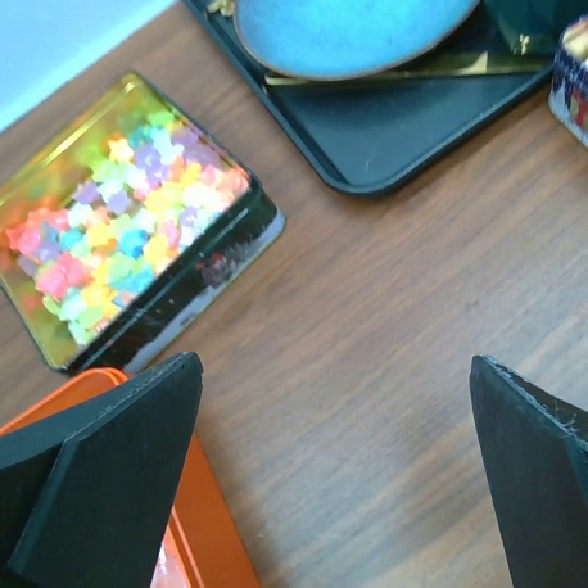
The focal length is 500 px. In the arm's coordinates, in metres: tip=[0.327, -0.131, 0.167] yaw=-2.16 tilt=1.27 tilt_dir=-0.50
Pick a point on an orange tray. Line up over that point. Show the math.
Orange tray: at (204, 555)
Going straight down, the gripper lands at: (418, 431)
Offset right in the image: about -0.104 m
Offset up in the image: about -0.061 m
Image right, in the arm's axes = (cos(yaw), sin(yaw)) = (cos(-2.16), sin(-2.16)) = (-0.556, -0.831)
Image up, in the arm's axes = (-sin(yaw), cos(yaw)) = (0.831, -0.556)
Move = offset right * image right + offset up * image up = -0.104 * (-0.556, -0.831) + (-0.061) * (0.831, -0.556) = (0.007, 0.120) m
Target = tip + move = (0.327, -0.131) + (0.007, 0.120) = (0.334, -0.011) m
Distance to move = sqrt(0.007^2 + 0.120^2) = 0.120 m
Lined up to begin with (within 0.02 m)? 0.120 >= 0.02, so no
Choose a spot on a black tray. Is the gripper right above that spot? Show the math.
Black tray: at (367, 139)
Going straight down, the gripper lands at: (418, 431)
Offset right in the image: about -0.025 m
Offset up in the image: about 0.205 m
Image right, in the arm's axes = (cos(yaw), sin(yaw)) = (cos(-2.16), sin(-2.16)) = (-0.556, -0.831)
Image up, in the arm's axes = (-sin(yaw), cos(yaw)) = (0.831, -0.556)
Move = offset right * image right + offset up * image up = -0.025 * (-0.556, -0.831) + 0.205 * (0.831, -0.556) = (0.184, -0.093) m
Target = tip + move = (0.327, -0.131) + (0.184, -0.093) = (0.511, -0.224) m
Distance to move = sqrt(0.184^2 + (-0.093)^2) = 0.206 m
Lined up (within 0.02 m)? 0.206 >= 0.02, so no
